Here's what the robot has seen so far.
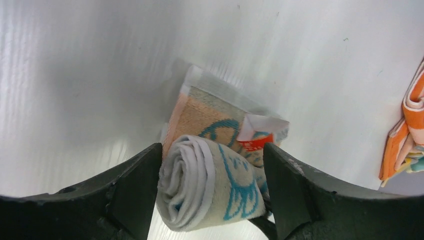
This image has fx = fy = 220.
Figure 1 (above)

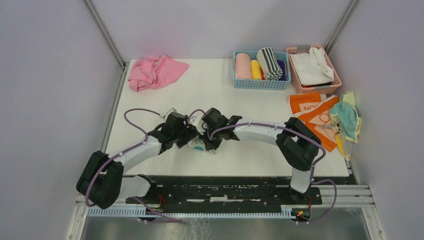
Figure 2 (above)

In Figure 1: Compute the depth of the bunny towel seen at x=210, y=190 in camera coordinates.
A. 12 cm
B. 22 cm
A
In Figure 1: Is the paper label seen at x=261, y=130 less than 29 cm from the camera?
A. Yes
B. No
A
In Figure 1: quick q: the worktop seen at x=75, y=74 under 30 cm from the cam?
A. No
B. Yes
B
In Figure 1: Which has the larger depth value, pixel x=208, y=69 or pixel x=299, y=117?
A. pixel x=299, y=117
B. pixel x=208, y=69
A
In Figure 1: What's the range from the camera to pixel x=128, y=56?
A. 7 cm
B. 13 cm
B
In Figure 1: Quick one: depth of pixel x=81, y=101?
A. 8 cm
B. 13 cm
B
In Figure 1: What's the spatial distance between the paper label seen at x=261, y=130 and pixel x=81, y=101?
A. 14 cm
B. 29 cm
A
